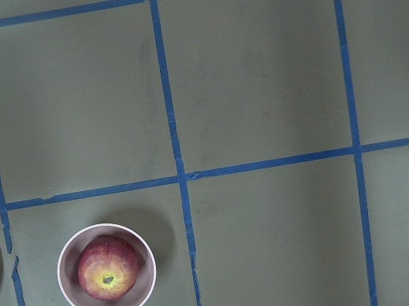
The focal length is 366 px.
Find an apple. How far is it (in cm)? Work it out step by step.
Pixel: (107, 269)
Edges: (101, 300), (115, 236)
Size in pixels = √((115 - 101)² + (300 - 236)²) = 66 px
Actual size ≈ 7.9 cm
Distance from the camera = focal length · actual size / size in pixels = 366 · 7.9 / 66 = 43.8 cm
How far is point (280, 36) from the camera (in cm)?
47.4
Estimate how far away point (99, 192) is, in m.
0.491
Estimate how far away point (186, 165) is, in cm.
48.7
